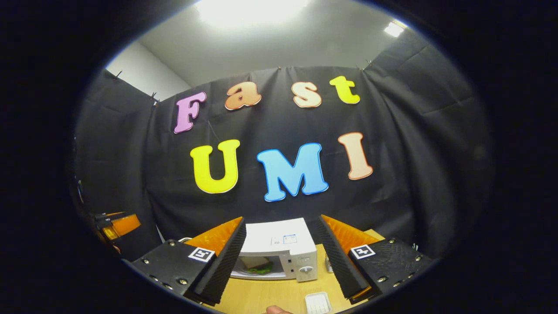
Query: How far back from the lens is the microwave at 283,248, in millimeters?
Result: Estimated at 351 mm.
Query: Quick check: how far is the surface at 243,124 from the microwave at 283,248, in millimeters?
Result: Looks like 685 mm.
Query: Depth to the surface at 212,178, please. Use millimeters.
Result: Looks like 693 mm.
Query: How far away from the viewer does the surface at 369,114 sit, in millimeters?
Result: Maybe 770 mm.
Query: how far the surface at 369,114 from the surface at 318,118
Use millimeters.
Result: About 394 mm apart.
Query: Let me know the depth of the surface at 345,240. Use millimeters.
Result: Close to 86 mm.
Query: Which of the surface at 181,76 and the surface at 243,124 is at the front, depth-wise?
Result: The closer one is the surface at 243,124.
